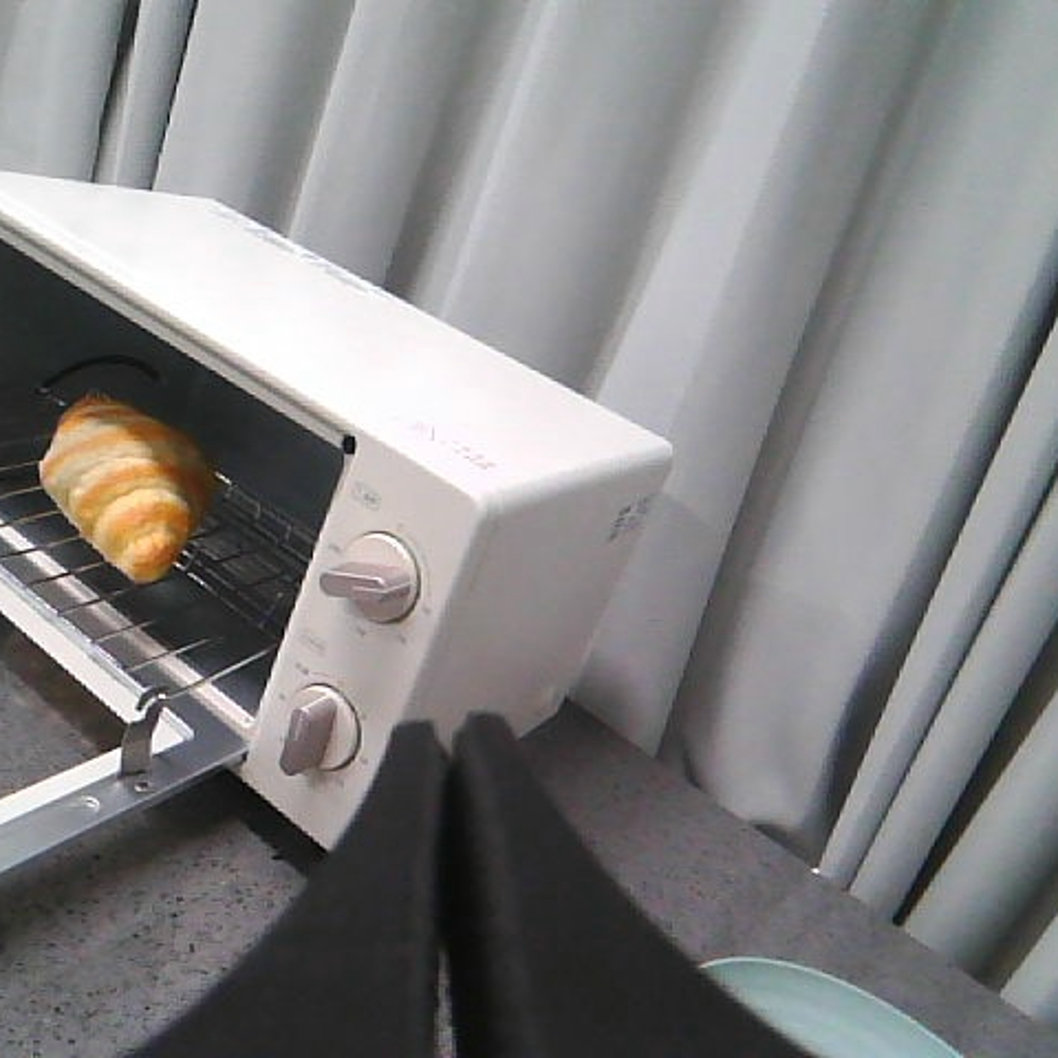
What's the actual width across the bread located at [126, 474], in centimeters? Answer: 8.4
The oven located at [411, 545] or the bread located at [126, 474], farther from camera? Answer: bread
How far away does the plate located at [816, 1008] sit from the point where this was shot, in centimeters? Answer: 51.0
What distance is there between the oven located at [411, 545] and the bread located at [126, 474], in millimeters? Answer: 171
